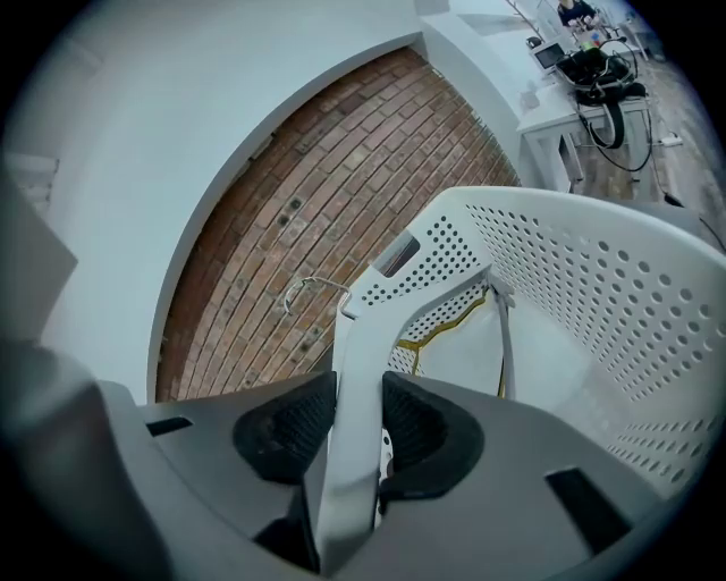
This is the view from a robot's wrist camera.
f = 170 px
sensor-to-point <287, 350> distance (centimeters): 69.4
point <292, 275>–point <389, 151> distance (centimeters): 62.3
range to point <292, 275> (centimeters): 61.9
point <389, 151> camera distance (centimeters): 57.2
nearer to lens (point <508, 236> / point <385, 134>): point <508, 236>
